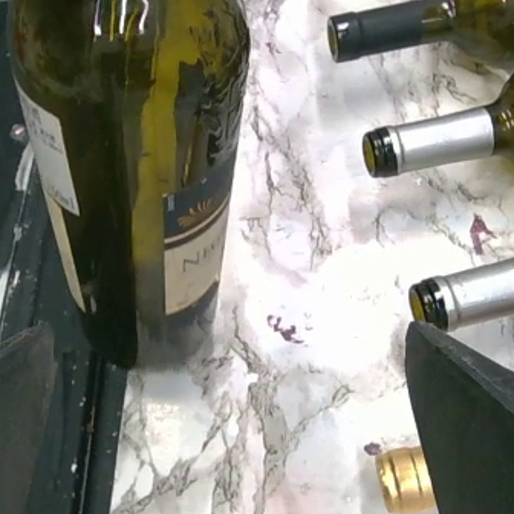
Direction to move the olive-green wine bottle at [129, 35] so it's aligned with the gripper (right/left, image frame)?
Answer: right
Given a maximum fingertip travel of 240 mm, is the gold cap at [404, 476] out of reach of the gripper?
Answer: No
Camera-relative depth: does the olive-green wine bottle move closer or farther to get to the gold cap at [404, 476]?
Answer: farther
